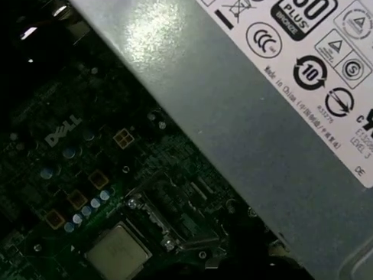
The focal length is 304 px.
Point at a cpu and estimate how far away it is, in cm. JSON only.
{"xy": [119, 253], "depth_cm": 19.0}
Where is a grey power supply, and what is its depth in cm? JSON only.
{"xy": [290, 80], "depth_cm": 6.0}
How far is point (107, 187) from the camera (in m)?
0.194
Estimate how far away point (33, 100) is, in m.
0.196
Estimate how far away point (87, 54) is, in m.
0.190
